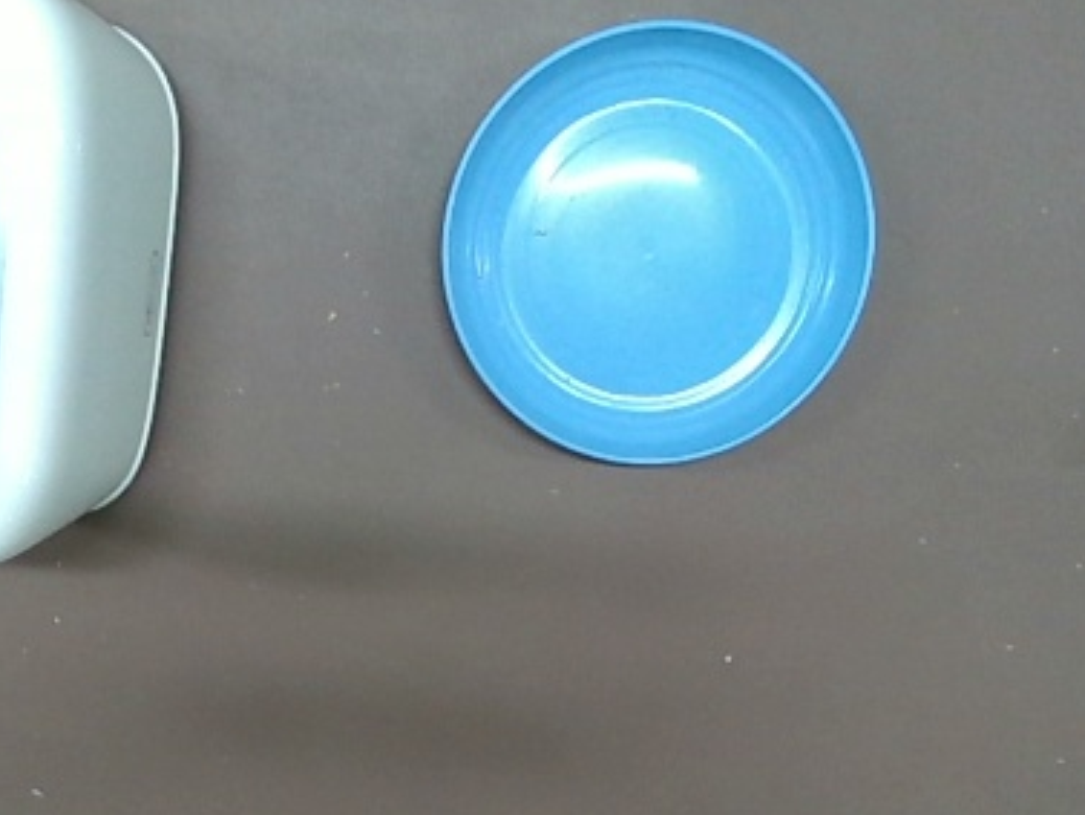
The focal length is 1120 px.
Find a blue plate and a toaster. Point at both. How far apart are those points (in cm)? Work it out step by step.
Blue plate: at (657, 226), depth ≈ 52.6 cm
Toaster: at (12, 125), depth ≈ 37.6 cm
Offset in the image plane ≈ 25.4 cm
Depth offset = 52.6 − 37.6 = 15.0 cm
Distance = √(offset in the image plane² + depth offset²) = √(25.4² + 15.0²) = 29.5 cm
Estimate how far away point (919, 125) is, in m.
0.522
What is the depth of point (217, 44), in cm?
51.7
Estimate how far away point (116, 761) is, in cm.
60.6
